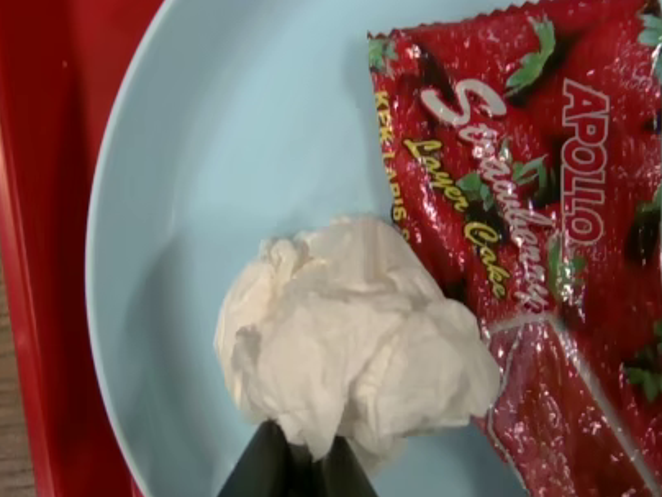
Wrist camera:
Question: I need the distance between the fingertips and the red snack wrapper.
Answer: about 0.081 m

Question: What's the fingertip-to-target distance if the target is the pale blue plate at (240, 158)?
Answer: about 0.061 m

